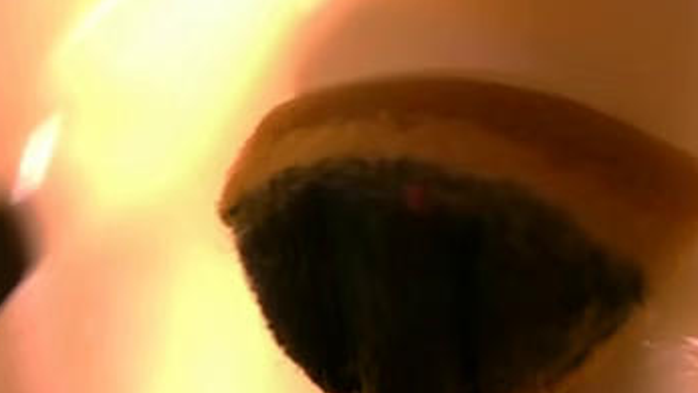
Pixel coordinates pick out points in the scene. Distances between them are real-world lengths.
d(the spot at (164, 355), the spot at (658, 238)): 3 inches.
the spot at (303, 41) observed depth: 4 inches.
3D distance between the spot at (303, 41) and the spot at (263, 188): 1 inch.
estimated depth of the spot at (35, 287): 5 inches.
